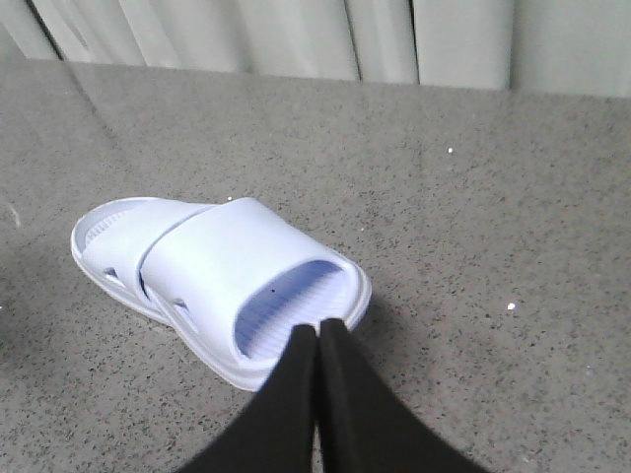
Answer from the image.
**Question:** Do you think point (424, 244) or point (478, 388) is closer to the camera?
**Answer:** point (478, 388)

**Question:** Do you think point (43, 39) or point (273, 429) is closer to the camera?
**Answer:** point (273, 429)

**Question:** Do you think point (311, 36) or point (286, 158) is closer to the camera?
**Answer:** point (286, 158)

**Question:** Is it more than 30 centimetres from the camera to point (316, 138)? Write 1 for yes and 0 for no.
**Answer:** 1

